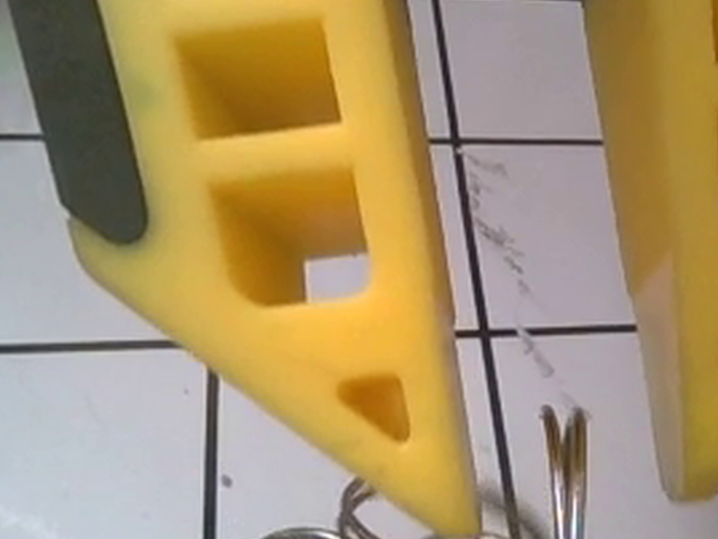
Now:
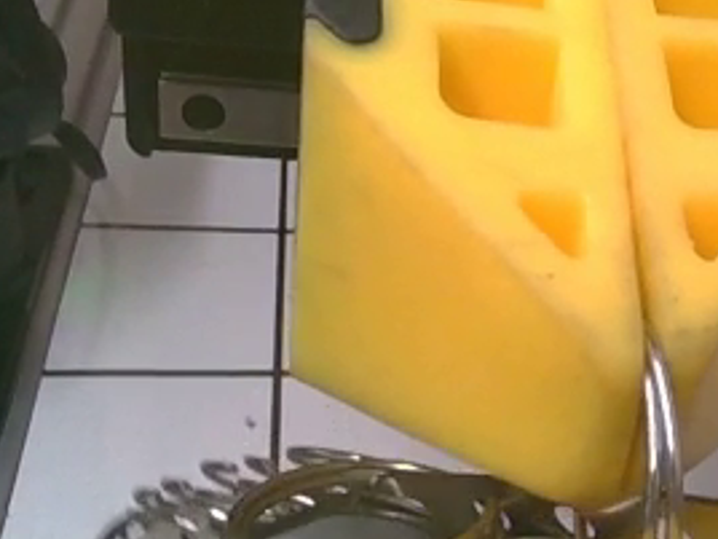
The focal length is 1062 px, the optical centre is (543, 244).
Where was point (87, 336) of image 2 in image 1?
[13, 97]
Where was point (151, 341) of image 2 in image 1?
hidden
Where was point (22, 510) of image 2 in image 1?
out of view
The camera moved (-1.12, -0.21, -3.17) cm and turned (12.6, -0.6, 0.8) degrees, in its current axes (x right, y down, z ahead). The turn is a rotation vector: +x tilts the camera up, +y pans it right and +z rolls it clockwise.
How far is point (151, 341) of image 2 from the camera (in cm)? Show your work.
Same point in image 1: hidden, so can't triangulate
Estimated depth ≈ 47.3 cm
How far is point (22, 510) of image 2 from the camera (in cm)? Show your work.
Same point in image 1: out of view, so can't triangulate
Estimated depth ≈ 39.7 cm
